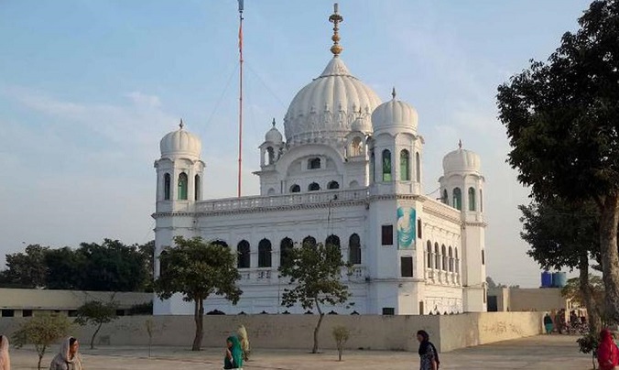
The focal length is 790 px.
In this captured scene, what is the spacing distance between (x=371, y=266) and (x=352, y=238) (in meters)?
2.10

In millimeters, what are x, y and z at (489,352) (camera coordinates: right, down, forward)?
(6889, 6398, 30203)

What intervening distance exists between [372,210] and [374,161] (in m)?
2.76

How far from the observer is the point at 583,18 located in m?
22.0

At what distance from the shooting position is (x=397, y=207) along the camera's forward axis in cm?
4059

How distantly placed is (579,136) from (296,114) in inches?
1259

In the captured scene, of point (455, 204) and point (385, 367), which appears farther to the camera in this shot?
point (455, 204)

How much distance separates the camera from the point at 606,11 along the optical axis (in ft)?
71.2

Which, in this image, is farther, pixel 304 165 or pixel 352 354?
pixel 304 165

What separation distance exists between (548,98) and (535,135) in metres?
2.30

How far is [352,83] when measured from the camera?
5197 cm

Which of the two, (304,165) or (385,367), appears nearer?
(385,367)

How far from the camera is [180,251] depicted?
32406 millimetres

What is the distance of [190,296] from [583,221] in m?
17.0

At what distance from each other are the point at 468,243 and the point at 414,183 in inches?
427

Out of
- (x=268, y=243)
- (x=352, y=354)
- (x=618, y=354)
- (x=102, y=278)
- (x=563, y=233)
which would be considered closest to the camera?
(x=618, y=354)

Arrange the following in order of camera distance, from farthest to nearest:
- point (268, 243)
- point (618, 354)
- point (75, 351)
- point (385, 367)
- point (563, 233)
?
point (268, 243)
point (563, 233)
point (385, 367)
point (618, 354)
point (75, 351)

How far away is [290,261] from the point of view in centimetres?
3262

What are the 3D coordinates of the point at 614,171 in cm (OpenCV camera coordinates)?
(800, -35, 2067)

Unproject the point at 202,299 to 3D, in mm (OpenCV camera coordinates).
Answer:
(-4445, 4751, 32875)

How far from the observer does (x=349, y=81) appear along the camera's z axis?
5203cm

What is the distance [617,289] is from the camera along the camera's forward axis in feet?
70.5

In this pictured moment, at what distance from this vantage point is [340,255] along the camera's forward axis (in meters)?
32.8
